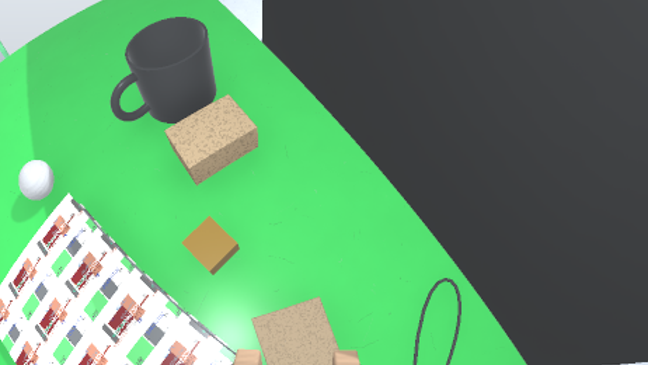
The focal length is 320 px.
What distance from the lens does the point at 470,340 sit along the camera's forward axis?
259mm

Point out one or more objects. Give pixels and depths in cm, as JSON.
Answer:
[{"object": "book", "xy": [98, 332], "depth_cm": 19.1}, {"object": "ball", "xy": [35, 180], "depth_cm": 22.7}, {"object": "box", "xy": [296, 344], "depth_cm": 22.0}, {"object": "block", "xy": [211, 244], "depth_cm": 25.0}, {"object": "mug", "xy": [173, 82], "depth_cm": 26.7}]

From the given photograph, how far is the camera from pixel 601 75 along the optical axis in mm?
229

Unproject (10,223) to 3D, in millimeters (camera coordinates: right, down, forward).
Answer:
(-351, 37, 232)

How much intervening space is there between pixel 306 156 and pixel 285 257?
0.105 m

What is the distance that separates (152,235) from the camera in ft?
0.856

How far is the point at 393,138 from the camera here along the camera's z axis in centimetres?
58.8

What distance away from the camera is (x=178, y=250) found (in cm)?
25.9

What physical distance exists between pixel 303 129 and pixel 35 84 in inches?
16.17

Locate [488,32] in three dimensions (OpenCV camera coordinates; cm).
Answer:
(19.8, -18.3, 32.3)

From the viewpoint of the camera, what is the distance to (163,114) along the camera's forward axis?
11.93 inches

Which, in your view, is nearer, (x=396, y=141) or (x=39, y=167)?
(x=39, y=167)

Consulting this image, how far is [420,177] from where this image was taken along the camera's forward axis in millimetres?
579

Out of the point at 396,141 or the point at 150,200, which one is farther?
the point at 396,141

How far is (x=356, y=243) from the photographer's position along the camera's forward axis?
28.8cm

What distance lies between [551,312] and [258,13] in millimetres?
1836

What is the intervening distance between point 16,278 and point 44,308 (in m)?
0.049
